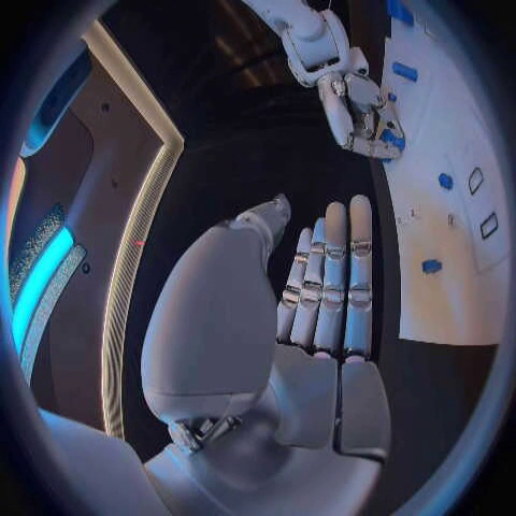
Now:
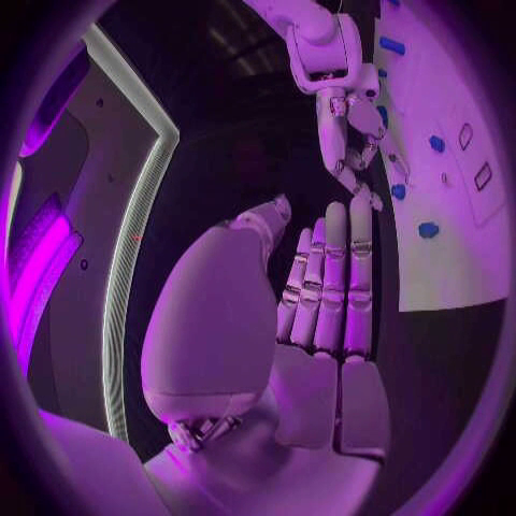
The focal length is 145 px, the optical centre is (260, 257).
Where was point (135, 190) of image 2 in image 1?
[139, 197]
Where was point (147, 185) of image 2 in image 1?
[151, 192]
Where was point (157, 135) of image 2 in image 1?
[162, 143]
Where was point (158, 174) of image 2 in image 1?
[162, 181]
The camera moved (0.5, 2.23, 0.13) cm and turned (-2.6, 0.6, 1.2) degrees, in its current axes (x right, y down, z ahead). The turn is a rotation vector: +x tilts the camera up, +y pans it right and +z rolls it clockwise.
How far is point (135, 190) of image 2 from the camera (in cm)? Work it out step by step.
Same point in image 1: (139, 197)
Lens distortion: too large to triangulate
Estimated depth ≈ 103.5 cm
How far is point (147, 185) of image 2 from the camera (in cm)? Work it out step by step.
Same point in image 1: (151, 192)
Lens distortion: too large to triangulate
Estimated depth ≈ 112.9 cm
